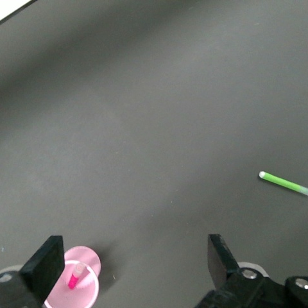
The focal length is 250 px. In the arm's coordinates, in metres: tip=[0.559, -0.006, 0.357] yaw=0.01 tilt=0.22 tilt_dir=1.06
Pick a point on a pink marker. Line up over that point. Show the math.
Pink marker: pixel (75, 277)
Going straight down, the gripper lands at: (128, 204)
Gap right in the image ≈ -0.103 m
Gap up in the image ≈ -0.136 m
Image right, in the arm's axes = (cos(yaw), sin(yaw)) = (cos(0.01), sin(0.01)) = (1.000, 0.010)
Image up, in the arm's axes = (-sin(yaw), cos(yaw)) = (-0.010, 1.000)
Move = gap right · image right + gap up · image up = -0.103 · (1.000, 0.010) + (-0.136) · (-0.010, 1.000) = (-0.102, -0.137) m
Target = tip + move = (0.559, -0.006) + (-0.102, -0.137) = (0.457, -0.143) m
Distance to move = √((-0.102)² + (-0.137)²) = 0.171 m
Lined up already (within 0.02 m)? 0.171 ≥ 0.02, so no
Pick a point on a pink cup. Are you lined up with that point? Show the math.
Pink cup: pixel (83, 291)
Going straight down, the gripper lands at: (128, 204)
Gap right in the image ≈ -0.088 m
Gap up in the image ≈ -0.155 m
Image right, in the arm's axes = (cos(yaw), sin(yaw)) = (cos(0.01), sin(0.01)) = (1.000, 0.010)
Image up, in the arm's axes = (-sin(yaw), cos(yaw)) = (-0.010, 1.000)
Move = gap right · image right + gap up · image up = -0.088 · (1.000, 0.010) + (-0.155) · (-0.010, 1.000) = (-0.086, -0.156) m
Target = tip + move = (0.559, -0.006) + (-0.086, -0.156) = (0.473, -0.162) m
Distance to move = √((-0.086)² + (-0.156)²) = 0.178 m
Lined up (within 0.02 m)? 0.178 ≥ 0.02, so no
